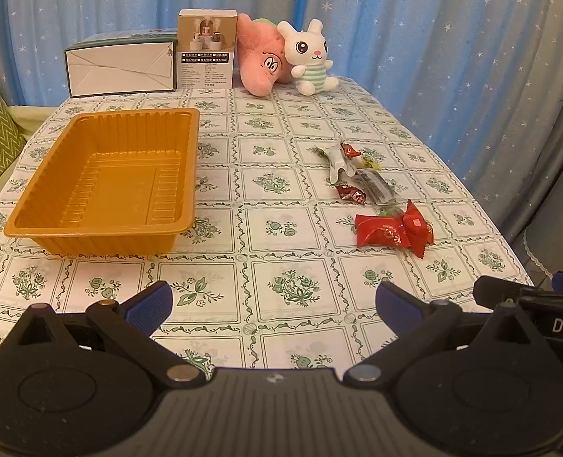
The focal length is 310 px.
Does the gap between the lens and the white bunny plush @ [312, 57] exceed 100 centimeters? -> no
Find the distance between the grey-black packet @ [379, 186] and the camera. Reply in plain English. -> It's roughly 44.1 centimeters from the lens.
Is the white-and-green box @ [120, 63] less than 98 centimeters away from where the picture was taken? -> yes
